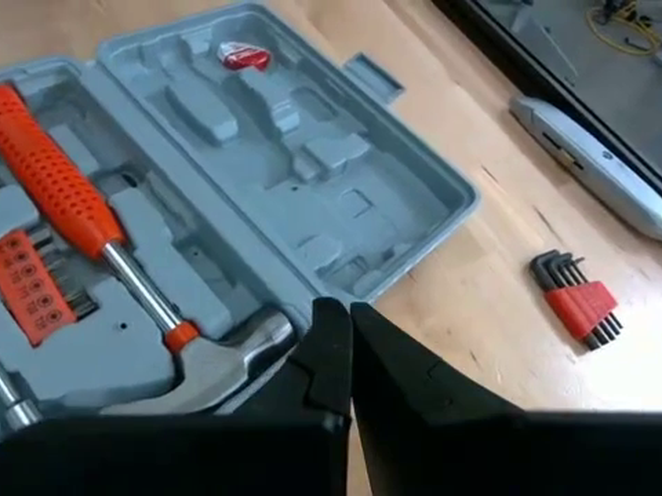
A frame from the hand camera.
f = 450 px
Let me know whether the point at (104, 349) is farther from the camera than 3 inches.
yes
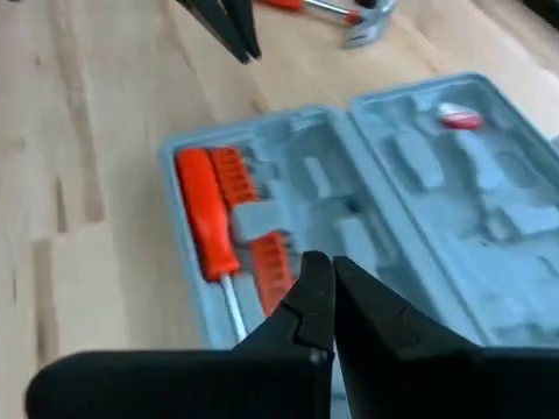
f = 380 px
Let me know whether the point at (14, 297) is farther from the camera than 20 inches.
no
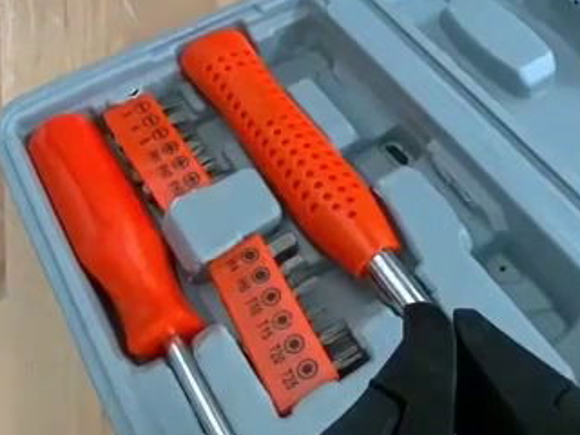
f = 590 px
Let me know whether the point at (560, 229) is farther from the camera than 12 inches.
no
